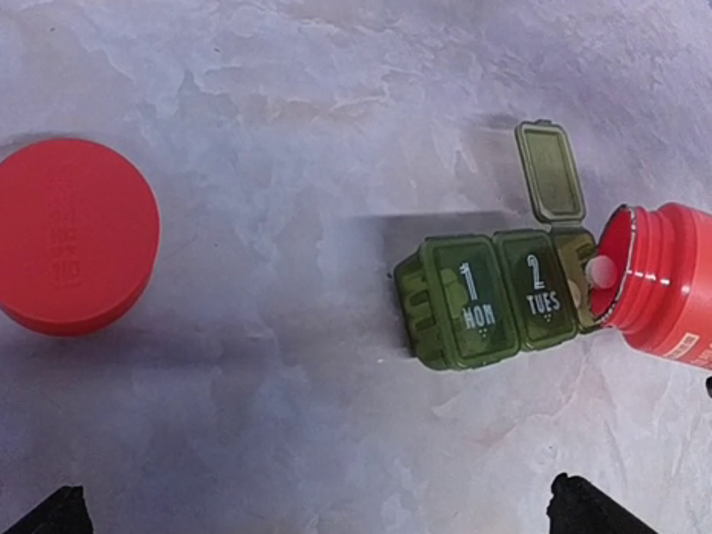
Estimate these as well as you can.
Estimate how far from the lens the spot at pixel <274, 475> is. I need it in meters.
I'd estimate 0.143 meters.

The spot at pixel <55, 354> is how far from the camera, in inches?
About 5.0 inches.

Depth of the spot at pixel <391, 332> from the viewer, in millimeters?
About 174 millimeters.

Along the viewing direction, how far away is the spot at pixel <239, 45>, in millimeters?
Around 185 millimeters.

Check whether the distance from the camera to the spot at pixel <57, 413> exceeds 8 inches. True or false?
false

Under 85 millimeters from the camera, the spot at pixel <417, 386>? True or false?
false

